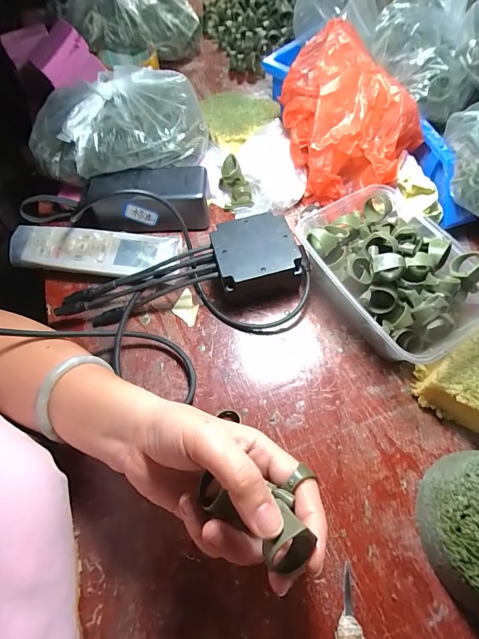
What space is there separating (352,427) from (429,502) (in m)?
0.07

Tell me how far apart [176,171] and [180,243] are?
0.09m

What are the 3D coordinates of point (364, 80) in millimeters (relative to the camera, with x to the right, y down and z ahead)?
(115, -220, 312)

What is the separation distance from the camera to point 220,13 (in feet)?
1.96

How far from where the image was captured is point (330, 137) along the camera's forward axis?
32.8 cm

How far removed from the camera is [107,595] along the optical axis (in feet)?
0.81

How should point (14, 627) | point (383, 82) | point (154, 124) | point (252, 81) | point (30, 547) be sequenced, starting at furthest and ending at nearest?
point (252, 81) > point (154, 124) > point (383, 82) > point (30, 547) > point (14, 627)

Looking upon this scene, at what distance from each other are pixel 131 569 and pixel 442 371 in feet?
0.93

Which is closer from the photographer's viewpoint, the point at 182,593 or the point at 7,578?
the point at 7,578

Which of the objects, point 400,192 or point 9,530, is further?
point 400,192

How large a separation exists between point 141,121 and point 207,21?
427 millimetres

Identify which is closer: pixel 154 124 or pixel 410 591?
pixel 410 591

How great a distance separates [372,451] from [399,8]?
44.2cm

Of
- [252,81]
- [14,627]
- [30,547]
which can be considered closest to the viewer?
[14,627]

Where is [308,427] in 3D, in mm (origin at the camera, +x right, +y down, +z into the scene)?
(60, 93, 292)

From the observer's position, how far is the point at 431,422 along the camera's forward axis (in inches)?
11.31

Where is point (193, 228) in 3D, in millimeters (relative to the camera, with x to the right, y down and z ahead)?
(-54, -107, 398)

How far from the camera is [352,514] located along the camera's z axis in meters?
0.26

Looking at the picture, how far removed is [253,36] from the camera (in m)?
0.58

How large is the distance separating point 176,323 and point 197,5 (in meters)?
0.65

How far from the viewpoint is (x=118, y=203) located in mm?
381

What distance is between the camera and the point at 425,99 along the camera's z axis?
338 millimetres

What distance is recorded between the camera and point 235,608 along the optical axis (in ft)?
0.78
